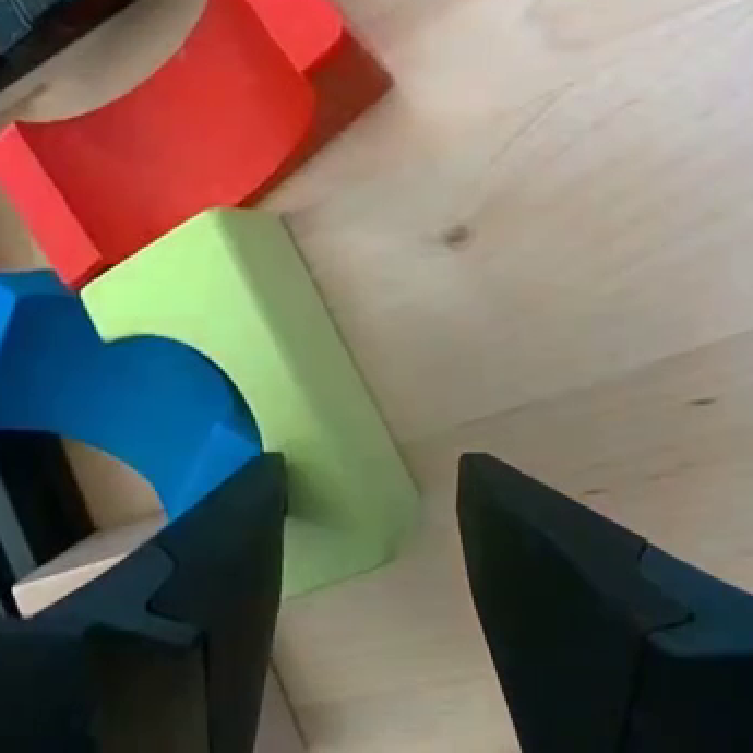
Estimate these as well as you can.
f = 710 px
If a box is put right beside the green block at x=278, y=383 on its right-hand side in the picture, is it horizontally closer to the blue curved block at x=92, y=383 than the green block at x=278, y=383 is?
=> no
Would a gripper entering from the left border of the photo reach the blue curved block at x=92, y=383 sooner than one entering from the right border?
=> yes
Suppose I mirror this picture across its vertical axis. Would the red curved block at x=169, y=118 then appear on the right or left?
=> right
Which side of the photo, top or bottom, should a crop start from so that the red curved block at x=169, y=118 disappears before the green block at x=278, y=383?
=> top
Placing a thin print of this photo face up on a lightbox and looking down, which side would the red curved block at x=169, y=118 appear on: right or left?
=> left
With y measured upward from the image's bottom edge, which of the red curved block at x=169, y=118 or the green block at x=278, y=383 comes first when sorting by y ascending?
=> the green block
